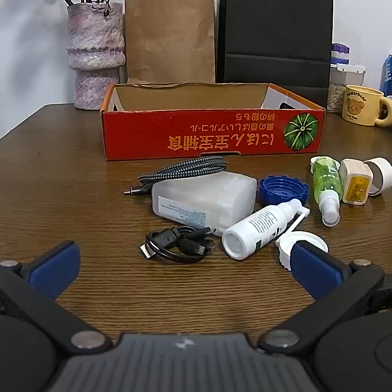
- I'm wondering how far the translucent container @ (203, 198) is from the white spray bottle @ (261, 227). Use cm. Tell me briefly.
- The distance of the white spray bottle @ (261, 227) from the translucent container @ (203, 198) is about 5.7 cm.
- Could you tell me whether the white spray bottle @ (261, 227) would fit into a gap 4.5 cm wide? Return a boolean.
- True
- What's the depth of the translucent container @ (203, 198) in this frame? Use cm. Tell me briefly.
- The distance between the lens and the translucent container @ (203, 198) is 29.1 cm.
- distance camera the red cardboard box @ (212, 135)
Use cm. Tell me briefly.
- From where the picture was taken, the red cardboard box @ (212, 135) is about 46.0 cm away.
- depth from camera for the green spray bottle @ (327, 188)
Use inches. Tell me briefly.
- The green spray bottle @ (327, 188) appears at a camera distance of 13.2 in.
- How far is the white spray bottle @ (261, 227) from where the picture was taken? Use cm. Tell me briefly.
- The range from the camera to the white spray bottle @ (261, 227) is 26.6 cm.
